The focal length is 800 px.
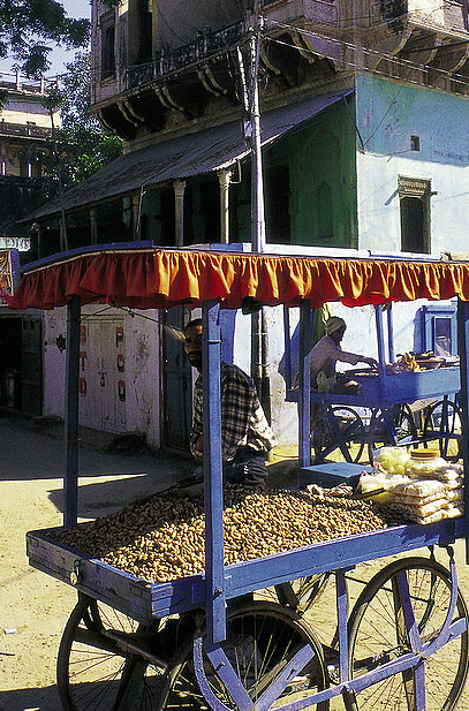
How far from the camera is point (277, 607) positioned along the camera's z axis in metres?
3.97

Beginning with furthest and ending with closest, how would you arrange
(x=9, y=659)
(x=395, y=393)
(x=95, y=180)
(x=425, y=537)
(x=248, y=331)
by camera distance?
(x=95, y=180) → (x=248, y=331) → (x=395, y=393) → (x=9, y=659) → (x=425, y=537)

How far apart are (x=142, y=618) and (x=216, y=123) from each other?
1881 cm

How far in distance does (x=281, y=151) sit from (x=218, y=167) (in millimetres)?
4189

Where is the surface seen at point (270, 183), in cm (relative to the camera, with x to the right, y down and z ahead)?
(90, -433, 1968)

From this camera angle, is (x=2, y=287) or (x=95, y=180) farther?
(x=95, y=180)

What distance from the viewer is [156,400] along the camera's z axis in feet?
43.8

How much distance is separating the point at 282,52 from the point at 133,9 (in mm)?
7171

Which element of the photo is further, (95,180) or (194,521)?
(95,180)

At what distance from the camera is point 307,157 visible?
18.3 meters

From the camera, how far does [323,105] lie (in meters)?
16.9

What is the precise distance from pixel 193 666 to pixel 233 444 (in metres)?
1.61

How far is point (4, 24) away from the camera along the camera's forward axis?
1632cm

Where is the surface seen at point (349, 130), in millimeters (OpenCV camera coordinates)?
(2558, -4984, 17189)

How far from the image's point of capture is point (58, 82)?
31.3 m

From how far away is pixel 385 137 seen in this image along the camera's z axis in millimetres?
17660

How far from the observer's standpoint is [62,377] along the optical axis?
16529 mm

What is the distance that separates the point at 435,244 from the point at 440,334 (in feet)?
12.1

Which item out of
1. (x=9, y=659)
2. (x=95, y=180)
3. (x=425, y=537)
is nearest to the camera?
(x=425, y=537)

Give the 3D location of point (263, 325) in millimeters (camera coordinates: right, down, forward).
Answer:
(465, -501, 12846)

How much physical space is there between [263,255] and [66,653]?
235cm

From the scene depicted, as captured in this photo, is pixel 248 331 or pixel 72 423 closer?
pixel 72 423

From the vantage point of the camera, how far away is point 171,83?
20.6 meters
